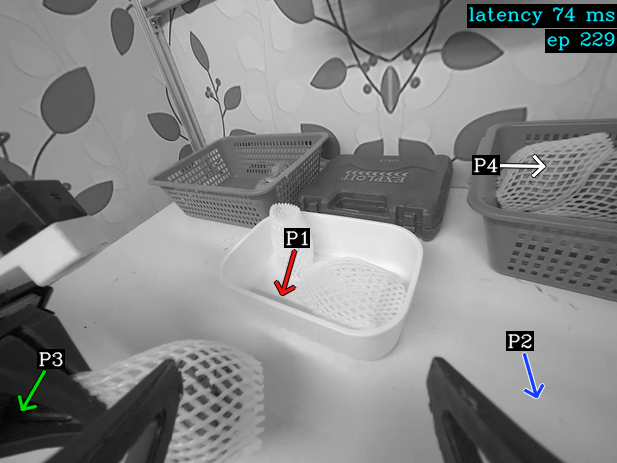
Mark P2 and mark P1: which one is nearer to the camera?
Mark P2.
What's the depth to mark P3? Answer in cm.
15.2cm.
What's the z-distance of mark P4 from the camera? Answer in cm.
34.7cm.
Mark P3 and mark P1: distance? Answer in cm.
26.7cm.
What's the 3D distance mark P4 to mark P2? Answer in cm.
26.3cm.
